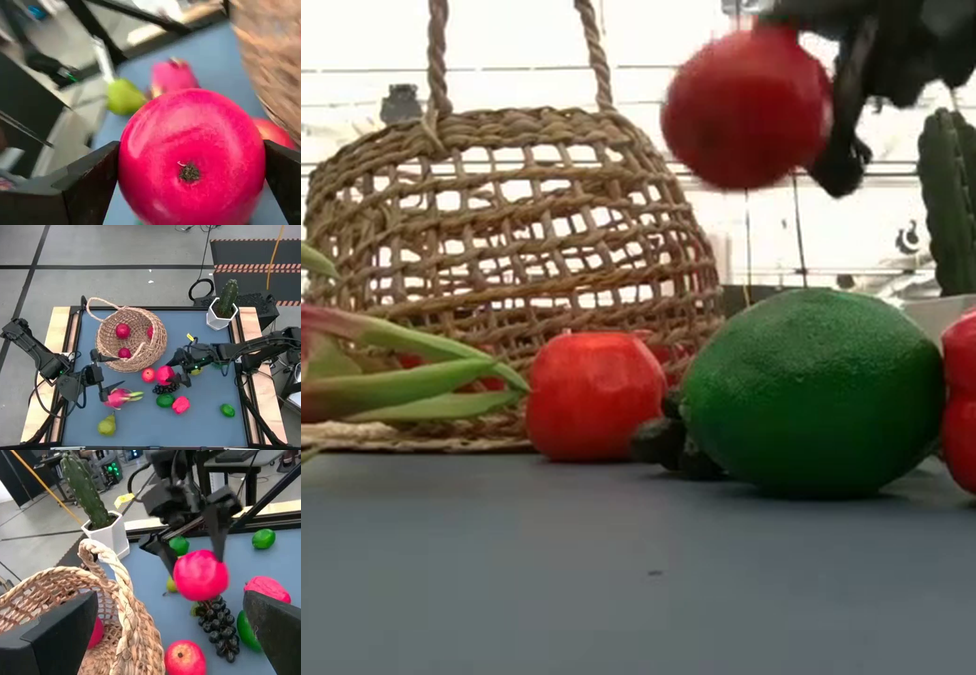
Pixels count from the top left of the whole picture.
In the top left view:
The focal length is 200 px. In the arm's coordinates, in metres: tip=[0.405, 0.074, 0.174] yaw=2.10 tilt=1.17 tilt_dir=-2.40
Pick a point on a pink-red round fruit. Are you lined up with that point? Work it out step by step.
Pink-red round fruit: pixel (191, 155)
Going straight down, the gripper lands at: (189, 147)
Offset right in the image ≈ 0.007 m
Offset up in the image ≈ -0.017 m
Image right, in the arm's axes = (cos(yaw), sin(yaw)) = (cos(2.10), sin(2.10)) = (-0.505, 0.863)
Image up, in the arm's axes = (-sin(yaw), cos(yaw)) = (-0.863, -0.505)
Move = offset right × image right + offset up × image up = 0.007 × (-0.505, 0.863) + (-0.017) × (-0.863, -0.505) = (0.011, 0.015) m
New position = tip + move = (0.405, 0.074) + (0.011, 0.015) = (0.416, 0.089) m
Length of the move = √(0.011² + 0.015²) = 0.019 m
Lined up (within 0.02 m)? 0.019 < 0.02, so yes
